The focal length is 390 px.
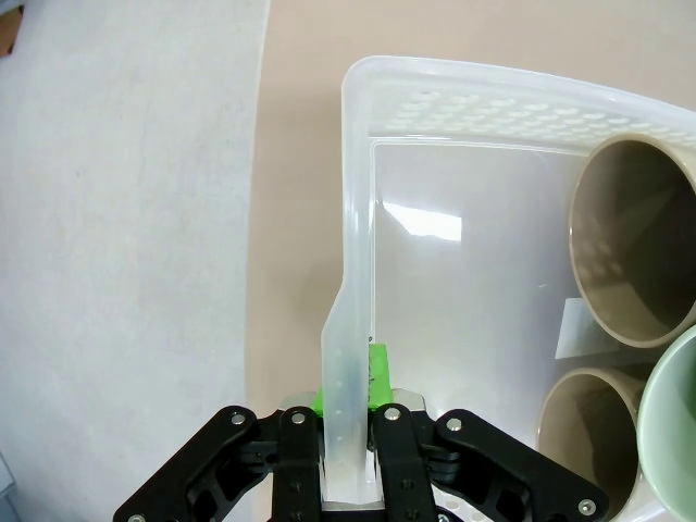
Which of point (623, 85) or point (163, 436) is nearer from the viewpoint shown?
point (623, 85)

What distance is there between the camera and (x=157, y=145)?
3.949 feet

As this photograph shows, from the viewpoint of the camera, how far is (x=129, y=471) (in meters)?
1.602

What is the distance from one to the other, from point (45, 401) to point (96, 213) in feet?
4.181

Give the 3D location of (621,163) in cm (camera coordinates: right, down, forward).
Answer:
(12.3, -4.6, 14.2)

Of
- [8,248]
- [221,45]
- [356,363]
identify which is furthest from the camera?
[8,248]

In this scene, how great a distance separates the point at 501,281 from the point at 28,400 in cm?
265.9

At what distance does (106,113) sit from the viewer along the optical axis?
4.027 feet

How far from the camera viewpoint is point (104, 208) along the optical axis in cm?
130.2

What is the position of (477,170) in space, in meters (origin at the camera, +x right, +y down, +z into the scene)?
(0.072, -0.054, 0.207)

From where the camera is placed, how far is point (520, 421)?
0.229 metres

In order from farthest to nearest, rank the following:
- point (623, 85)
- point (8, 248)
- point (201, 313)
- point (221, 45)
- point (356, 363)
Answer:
point (8, 248) > point (201, 313) > point (221, 45) > point (623, 85) > point (356, 363)

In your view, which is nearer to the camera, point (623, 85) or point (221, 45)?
point (623, 85)

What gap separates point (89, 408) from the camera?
5.130 feet

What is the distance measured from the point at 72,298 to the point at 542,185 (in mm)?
1817

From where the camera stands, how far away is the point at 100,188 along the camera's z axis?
1.291 meters

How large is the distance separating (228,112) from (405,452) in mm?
1222

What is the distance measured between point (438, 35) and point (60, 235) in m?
1.754

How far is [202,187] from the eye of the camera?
119.6 cm

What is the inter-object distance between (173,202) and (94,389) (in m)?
1.040

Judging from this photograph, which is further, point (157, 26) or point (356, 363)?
point (157, 26)

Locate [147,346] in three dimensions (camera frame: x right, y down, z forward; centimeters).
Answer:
(-77.9, 31.0, 137.9)

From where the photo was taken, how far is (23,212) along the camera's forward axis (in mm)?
1428
